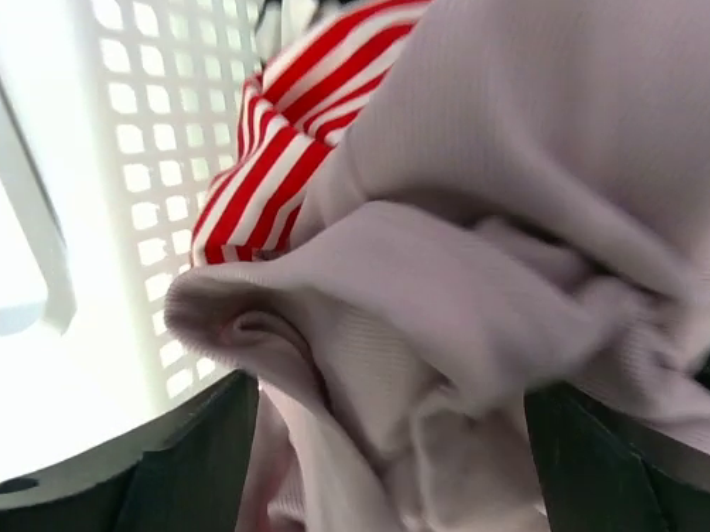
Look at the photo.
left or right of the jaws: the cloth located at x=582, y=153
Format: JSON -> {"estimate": "right"}
